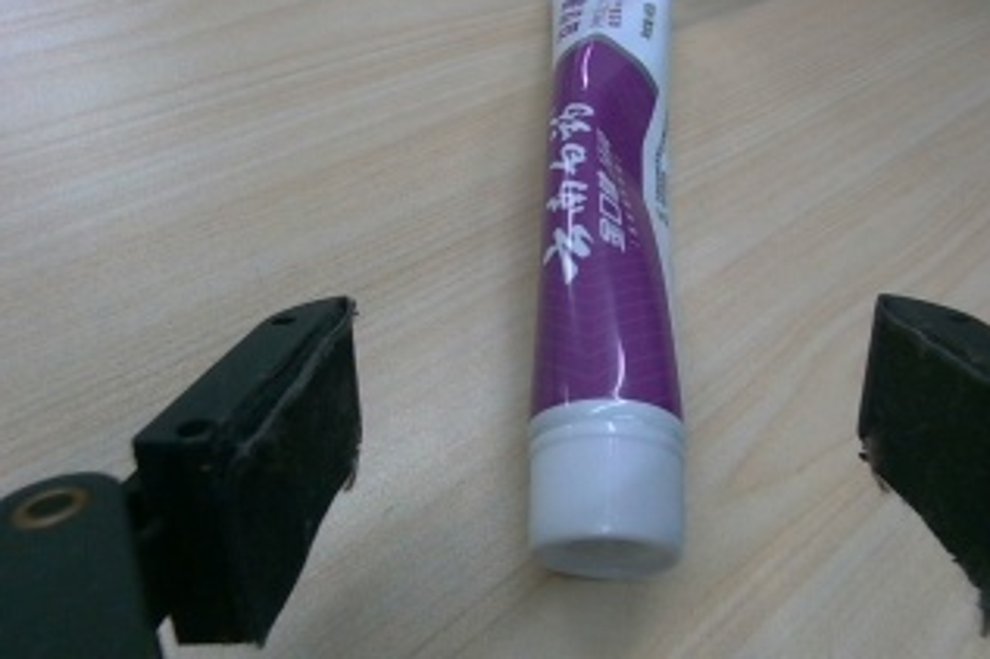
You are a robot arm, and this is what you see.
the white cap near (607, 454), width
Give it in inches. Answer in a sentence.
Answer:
The real width of the white cap near (607, 454) is roughly 1.0 in.
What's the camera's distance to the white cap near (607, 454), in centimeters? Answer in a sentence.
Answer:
The white cap near (607, 454) sits 11.5 cm from the camera.
